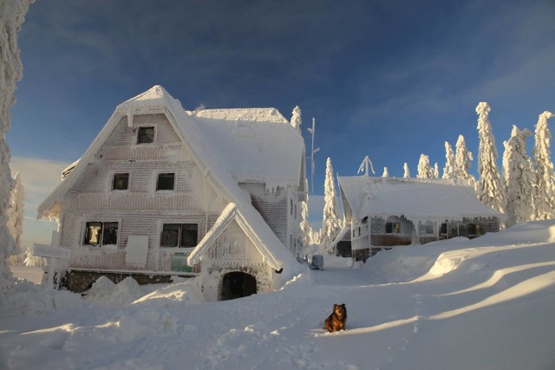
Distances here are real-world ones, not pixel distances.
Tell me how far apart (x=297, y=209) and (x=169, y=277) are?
11.6 m

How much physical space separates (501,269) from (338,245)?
37.1 metres

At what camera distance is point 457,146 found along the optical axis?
55.9 m

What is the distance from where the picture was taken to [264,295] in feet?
37.9

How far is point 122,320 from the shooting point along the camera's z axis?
7.47m

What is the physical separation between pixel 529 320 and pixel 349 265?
34.0 metres

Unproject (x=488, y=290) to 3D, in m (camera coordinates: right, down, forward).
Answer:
(5.45, 2.73, 8.48)

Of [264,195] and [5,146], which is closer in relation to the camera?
[5,146]

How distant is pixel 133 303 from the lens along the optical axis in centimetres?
1187

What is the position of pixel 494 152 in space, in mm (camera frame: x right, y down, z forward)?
(27886, -4230, 42188)

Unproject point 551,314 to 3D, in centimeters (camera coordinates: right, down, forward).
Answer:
(457, 217, 548)

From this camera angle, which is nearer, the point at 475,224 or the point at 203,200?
the point at 203,200

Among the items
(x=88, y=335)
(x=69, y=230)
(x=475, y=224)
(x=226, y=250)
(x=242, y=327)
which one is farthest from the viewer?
(x=475, y=224)

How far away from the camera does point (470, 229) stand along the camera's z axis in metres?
33.4

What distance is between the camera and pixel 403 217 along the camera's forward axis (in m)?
32.4

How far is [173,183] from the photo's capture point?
17688 millimetres

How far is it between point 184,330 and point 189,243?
30.9 ft

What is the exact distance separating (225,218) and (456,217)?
25577 millimetres

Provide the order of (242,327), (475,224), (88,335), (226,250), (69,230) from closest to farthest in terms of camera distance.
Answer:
(88,335)
(242,327)
(226,250)
(69,230)
(475,224)

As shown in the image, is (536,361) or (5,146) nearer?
(536,361)

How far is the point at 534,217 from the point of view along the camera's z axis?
122 feet

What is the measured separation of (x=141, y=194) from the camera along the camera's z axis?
690 inches

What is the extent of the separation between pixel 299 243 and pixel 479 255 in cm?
1564
